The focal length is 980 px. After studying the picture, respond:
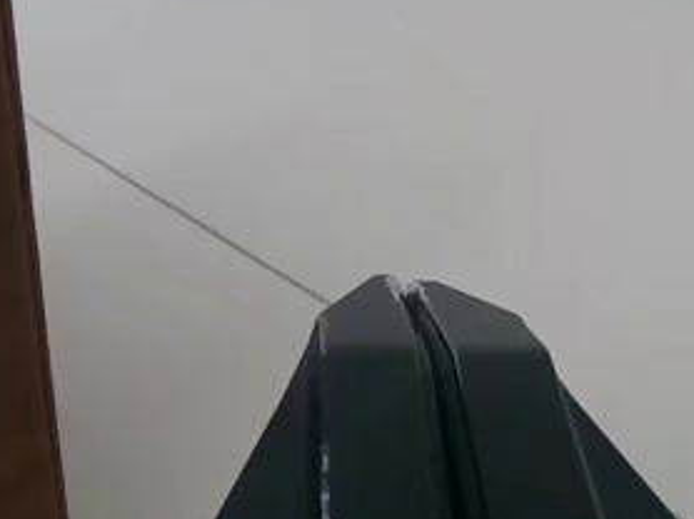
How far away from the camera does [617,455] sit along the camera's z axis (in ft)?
0.24

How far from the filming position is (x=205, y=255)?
325 mm

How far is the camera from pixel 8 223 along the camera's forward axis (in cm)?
13.0

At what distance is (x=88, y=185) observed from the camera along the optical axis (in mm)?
362

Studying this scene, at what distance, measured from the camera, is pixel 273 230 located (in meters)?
0.33

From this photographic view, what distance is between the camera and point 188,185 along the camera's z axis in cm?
35.6
